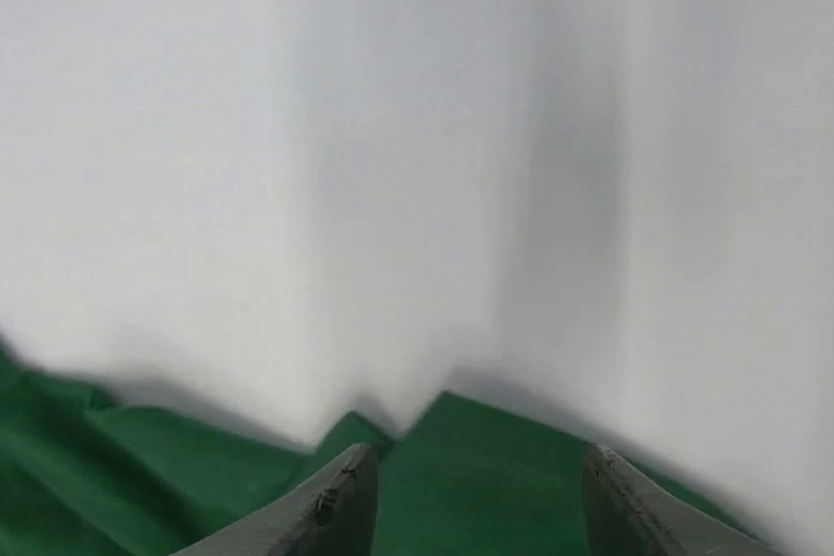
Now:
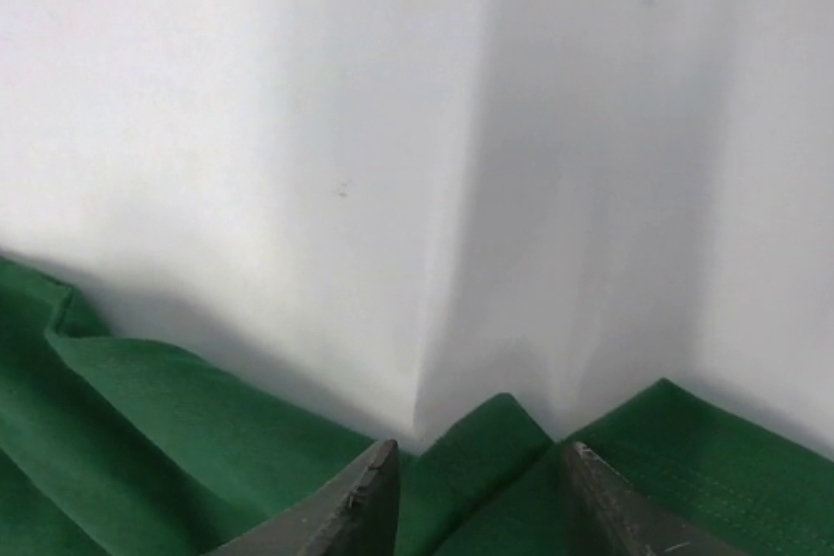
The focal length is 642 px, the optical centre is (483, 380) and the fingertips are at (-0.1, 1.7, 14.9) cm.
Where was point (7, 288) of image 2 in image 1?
[56, 395]
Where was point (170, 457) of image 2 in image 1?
[166, 479]
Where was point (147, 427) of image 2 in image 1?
[149, 459]
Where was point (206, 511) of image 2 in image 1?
[195, 515]
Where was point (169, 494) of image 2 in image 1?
[164, 507]
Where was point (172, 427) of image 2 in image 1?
[166, 459]
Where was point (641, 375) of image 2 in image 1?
[436, 384]
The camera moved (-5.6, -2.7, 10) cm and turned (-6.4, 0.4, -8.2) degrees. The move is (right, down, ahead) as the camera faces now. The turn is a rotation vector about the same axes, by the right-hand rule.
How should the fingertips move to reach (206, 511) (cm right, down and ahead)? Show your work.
Match in image 1: (195, 515)
Lens distortion: small
Corrected for the turn = (195, 515) rotated by (6.4, -0.4, 8.2) degrees = (182, 400)
Shift in y = 400 - 511 = -111 px
Pixels from centre = 400 - 380 = 20 px
Depth = (focal length · move down - pixels from centre · move ahead) / shift = (642 · (-2.7) - 20 · 10) / (-111) = (-1733.4 - 200) / (-111) = -1933.4 / (-111) = 17.4 cm
Right of the camera = (x - centre x) · depth / focal length = (206 - 483) · 17.4 / 642 = -7.5 cm
Down from the camera = (y - centre y) · depth / focal length = (511 - 380) · 17.4 / 642 = 3.6 cm
From the fingertips = (right, down, depth) - fingertips = (-7.5, 3.6, 17.4) - (-0.1, 1.7, 14.9) = (-7.4, 1.9, 2.5) cm
Between the fingers? no
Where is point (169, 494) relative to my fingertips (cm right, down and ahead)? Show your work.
Match in image 1: (164, 507)
Lens distortion: small
Corrected for the turn = (164, 507) rotated by (6.4, -0.4, 8.2) degrees = (153, 388)
Shift in y = 388 - 494 = -106 px
Pixels from centre = 388 - 380 = 8 px
Depth = (focal length · move down - pixels from centre · move ahead) / shift = (642 · (-2.7) - 8 · 10) / (-106) = (-1733.4 - 80) / (-106) = -1813.4 / (-106) = 17.1 cm
Right of the camera ≈ -8.5 cm
Down from the camera ≈ 3.1 cm
From the fingertips = (right, down, depth) - fingertips = (-8.5, 3.1, 17.1) - (-0.1, 1.7, 14.9) = (-8.4, 1.4, 2.2) cm
Between the fingers? no
